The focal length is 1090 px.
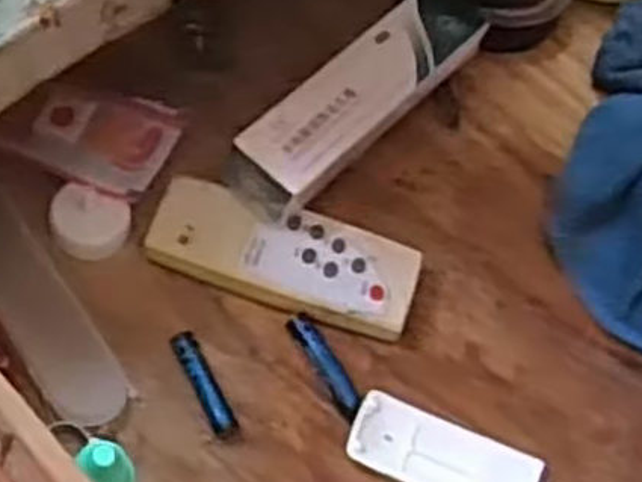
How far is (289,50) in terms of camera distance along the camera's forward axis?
47.7 centimetres

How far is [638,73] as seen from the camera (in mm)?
485

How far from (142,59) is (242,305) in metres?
0.12

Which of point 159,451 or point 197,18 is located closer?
point 159,451

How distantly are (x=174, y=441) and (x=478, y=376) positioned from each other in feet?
0.39

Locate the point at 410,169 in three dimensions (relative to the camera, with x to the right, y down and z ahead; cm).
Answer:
(3.6, -2.9, 46.2)

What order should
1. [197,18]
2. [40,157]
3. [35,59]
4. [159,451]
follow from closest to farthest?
[35,59]
[159,451]
[40,157]
[197,18]

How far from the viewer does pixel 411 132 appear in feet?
1.54

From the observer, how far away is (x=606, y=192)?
453mm

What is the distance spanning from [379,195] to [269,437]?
4.54 inches

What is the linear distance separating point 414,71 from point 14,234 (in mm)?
173

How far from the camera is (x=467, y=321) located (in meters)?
0.43

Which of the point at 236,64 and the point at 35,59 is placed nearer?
the point at 35,59

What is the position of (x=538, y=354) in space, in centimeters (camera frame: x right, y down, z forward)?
(8.2, 4.4, 43.2)

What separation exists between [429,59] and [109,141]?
0.13 m

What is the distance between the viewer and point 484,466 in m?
0.40

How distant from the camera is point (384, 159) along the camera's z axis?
461 mm

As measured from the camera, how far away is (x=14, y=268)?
1.332ft

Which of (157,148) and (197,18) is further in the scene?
(197,18)

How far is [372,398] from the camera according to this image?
40.3 centimetres

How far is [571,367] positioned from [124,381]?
0.17 metres

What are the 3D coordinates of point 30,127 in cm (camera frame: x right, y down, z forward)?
(-11.7, -4.6, 43.2)

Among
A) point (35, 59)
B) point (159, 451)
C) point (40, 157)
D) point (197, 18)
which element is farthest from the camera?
point (197, 18)
